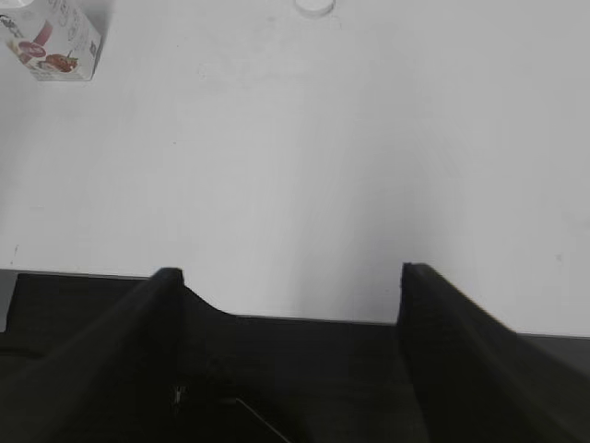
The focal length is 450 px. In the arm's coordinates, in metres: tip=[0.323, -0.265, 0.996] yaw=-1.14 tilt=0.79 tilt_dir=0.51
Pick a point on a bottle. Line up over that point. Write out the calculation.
Bottle: at (51, 41)
Spot straight below the gripper: (311, 346)
Gap right in the picture ≈ -0.200 m
Gap up in the picture ≈ 0.232 m
Picture right, in the arm's axes = (cos(yaw), sin(yaw)) = (cos(-1.14), sin(-1.14)) = (0.418, -0.909)
Picture up, in the arm's axes = (-sin(yaw), cos(yaw)) = (0.909, 0.418)
Move = gap right * picture right + gap up * picture up = -0.200 * (0.418, -0.909) + 0.232 * (0.909, 0.418) = (0.127, 0.279) m
New position = tip + move = (0.323, -0.265) + (0.127, 0.279) = (0.450, 0.014) m
Distance to move = sqrt(0.127^2 + 0.279^2) = 0.307 m
Lined up before the move (within 0.02 m)? 0.307 >= 0.02, so no
